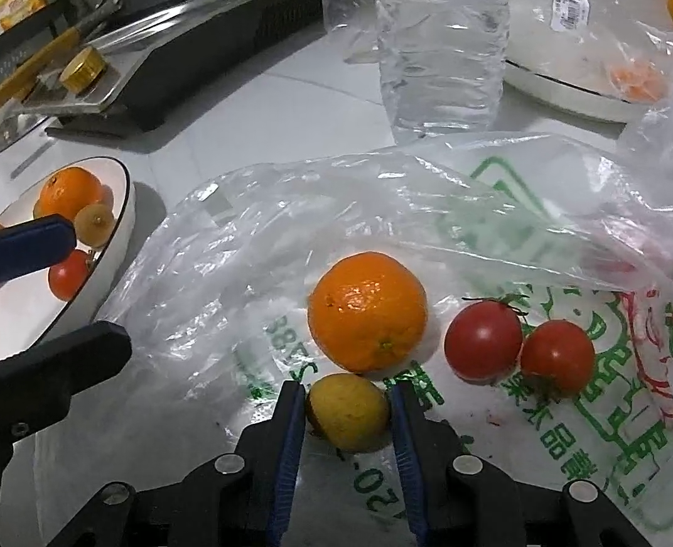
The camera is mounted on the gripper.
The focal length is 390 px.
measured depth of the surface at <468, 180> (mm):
144
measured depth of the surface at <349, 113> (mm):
257
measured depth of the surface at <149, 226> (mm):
213
